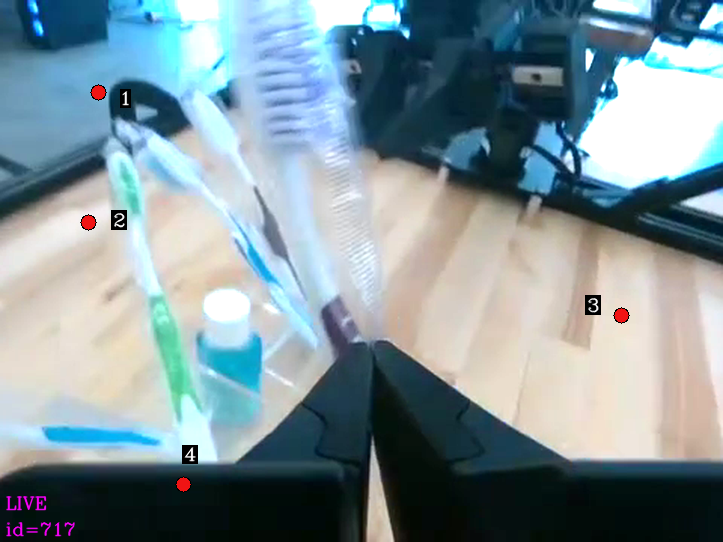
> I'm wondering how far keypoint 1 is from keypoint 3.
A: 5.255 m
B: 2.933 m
B
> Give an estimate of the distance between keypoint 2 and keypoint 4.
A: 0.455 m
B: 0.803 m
A
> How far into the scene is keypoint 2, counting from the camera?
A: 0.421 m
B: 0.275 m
A
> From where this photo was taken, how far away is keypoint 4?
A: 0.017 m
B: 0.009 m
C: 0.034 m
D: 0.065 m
C
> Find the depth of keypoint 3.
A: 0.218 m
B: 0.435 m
B
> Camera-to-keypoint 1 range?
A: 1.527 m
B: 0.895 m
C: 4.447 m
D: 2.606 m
D
